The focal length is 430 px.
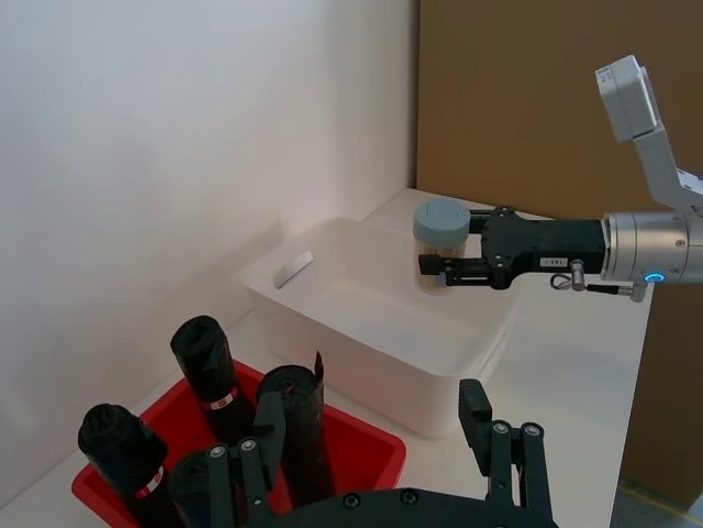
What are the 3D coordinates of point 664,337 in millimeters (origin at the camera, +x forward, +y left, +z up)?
(815, -590, -150)

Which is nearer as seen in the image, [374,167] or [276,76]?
[276,76]

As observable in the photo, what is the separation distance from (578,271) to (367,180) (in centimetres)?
53.7

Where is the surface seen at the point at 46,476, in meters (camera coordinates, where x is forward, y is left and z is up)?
(0.448, 0.321, -0.228)

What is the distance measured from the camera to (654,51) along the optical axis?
0.638m

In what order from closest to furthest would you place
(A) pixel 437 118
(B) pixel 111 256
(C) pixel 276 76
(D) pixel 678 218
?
(D) pixel 678 218 < (B) pixel 111 256 < (C) pixel 276 76 < (A) pixel 437 118

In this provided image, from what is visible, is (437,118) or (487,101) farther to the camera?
(437,118)

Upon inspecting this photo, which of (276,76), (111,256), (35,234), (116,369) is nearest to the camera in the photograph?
(35,234)

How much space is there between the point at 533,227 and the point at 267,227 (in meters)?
0.383

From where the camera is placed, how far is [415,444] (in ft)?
1.481

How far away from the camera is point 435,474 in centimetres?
42.6

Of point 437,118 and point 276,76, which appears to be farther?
point 437,118

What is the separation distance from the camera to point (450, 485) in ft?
1.366

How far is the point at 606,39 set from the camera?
0.662 m

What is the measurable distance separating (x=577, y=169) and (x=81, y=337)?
79.1 cm

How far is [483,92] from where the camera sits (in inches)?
31.52

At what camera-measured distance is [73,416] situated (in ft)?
1.496

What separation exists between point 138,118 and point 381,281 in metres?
0.374

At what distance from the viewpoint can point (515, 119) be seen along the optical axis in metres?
0.789

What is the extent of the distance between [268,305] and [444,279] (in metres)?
0.220

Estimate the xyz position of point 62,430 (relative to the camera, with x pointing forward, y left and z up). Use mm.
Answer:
(449, 306, -181)

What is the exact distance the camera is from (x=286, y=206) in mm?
660

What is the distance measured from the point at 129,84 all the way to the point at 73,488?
369 mm
